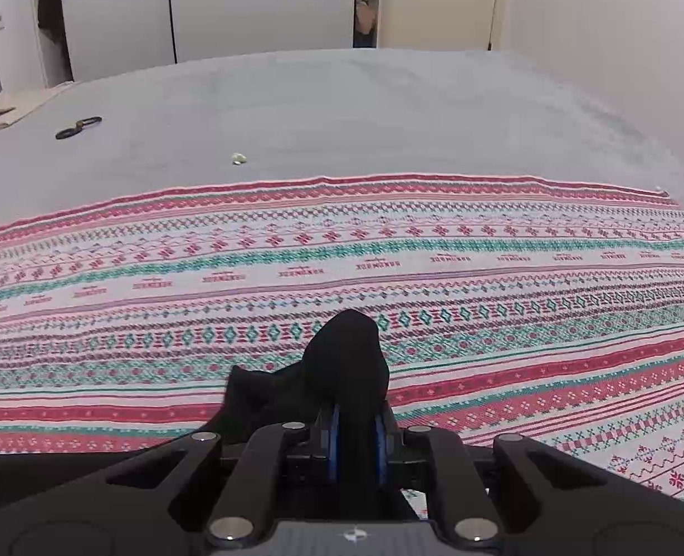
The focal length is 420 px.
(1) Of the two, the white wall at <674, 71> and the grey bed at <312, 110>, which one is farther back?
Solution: the white wall
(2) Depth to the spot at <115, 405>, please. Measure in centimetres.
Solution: roughly 25.2cm
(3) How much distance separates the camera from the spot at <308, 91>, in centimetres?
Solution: roughly 73.6cm
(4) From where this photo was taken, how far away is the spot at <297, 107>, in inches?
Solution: roughly 26.2in
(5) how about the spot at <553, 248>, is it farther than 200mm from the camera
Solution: yes
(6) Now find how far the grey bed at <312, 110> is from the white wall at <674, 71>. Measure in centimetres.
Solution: roughly 124.5cm
